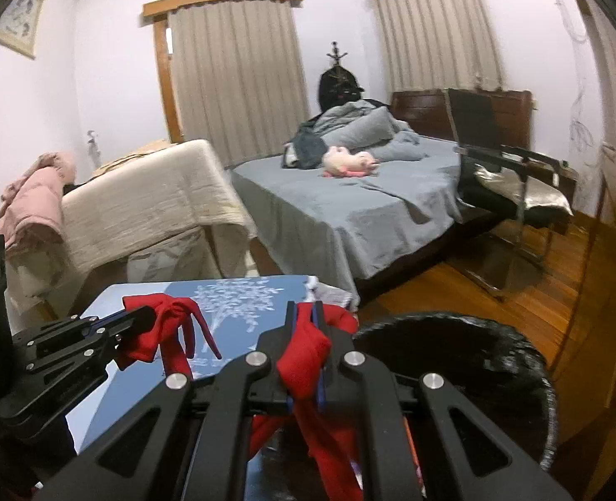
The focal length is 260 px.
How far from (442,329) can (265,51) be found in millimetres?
3017

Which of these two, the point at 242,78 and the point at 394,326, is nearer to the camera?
the point at 394,326

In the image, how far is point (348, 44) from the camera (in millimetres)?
2485

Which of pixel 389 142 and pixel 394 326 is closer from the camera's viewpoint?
pixel 394 326

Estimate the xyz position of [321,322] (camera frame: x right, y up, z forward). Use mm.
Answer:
(6, -30, 104)

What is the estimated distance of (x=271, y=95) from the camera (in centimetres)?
242.4

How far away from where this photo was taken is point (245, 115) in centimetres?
239.3

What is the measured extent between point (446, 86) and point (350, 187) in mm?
1976

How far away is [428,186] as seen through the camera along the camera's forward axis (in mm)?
1048

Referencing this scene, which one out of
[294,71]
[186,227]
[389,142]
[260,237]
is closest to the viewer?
[186,227]

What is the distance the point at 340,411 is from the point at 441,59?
9.459 feet

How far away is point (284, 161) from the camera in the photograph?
69.56 inches

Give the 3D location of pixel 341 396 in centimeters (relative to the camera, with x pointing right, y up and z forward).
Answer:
(1.0, -4.4, 6.7)

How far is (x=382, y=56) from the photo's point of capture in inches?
93.40

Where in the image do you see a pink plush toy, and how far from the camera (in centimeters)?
[349,162], 120.5 centimeters

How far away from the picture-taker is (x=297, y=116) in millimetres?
2652

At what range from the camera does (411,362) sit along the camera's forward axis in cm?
33.9

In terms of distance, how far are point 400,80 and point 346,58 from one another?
2.610 ft
